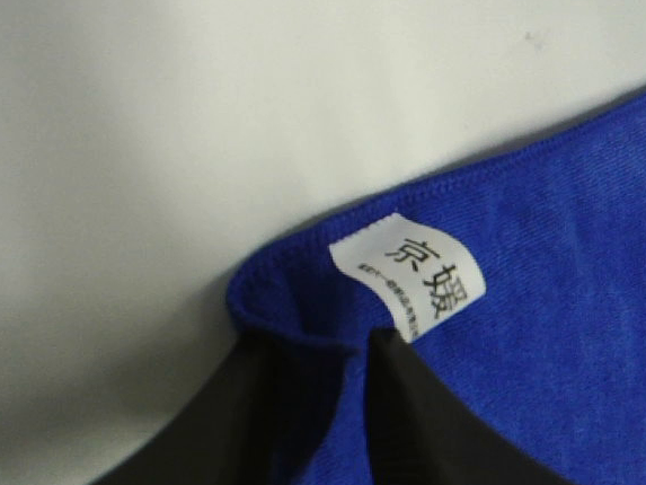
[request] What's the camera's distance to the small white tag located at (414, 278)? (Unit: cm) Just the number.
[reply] 12.8
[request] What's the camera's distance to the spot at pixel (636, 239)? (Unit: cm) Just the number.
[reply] 19.7
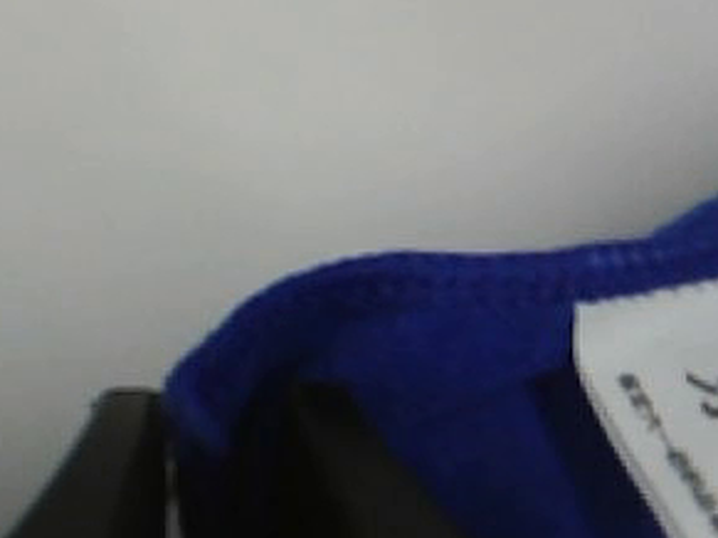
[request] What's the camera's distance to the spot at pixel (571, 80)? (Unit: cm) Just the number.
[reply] 24.6
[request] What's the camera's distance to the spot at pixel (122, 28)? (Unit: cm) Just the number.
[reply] 23.7
